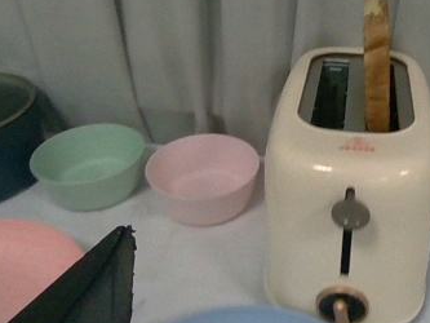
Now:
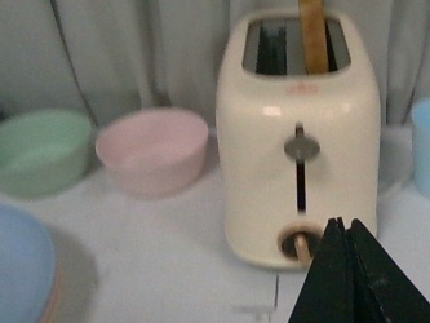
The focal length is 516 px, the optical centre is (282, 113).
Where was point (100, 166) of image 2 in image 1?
[148, 186]
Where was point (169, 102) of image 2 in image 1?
[223, 127]
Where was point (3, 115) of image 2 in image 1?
[63, 121]
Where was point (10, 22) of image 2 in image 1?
[78, 35]
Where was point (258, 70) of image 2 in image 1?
[315, 115]
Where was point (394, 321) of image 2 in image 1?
on the gripper
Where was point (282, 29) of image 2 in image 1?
[345, 67]
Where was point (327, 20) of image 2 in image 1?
[393, 64]
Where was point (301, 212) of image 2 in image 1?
[344, 275]
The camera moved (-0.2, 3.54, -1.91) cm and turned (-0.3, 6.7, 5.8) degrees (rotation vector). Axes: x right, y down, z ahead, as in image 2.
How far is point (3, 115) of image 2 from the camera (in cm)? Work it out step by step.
Match in image 1: (63, 121)
Lens distortion: small
Without the rotation = (63, 121) rotated by (0.3, -6.7, -5.8) degrees = (-10, 145)
Disparity in y = 145 - 115 = 30 px
Pixels from centre = 145 - 113 = 32 px
Depth = (focal length * move down - pixels from centre * move ahead) / disparity = (516 * 3.54 - 32 * (-1.91)) / 30 = (1826.64 - (-61.12)) / 30 = 1887.76 / 30 = 62.9 cm
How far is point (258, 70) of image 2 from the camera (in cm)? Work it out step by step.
Match in image 1: (315, 115)
Lens distortion: small
Without the rotation = (315, 115) rotated by (0.3, -6.7, -5.8) degrees = (255, 112)
Disparity in y = 112 - 70 = 42 px
Pixels from centre = 112 - 113 = -1 px
Depth = (focal length * move down - pixels from centre * move ahead) / disparity = (516 * 3.54 - (-1) * (-1.91)) / 42 = (1826.64 - 1.91) / 42 = 1824.73 / 42 = 43.4 cm
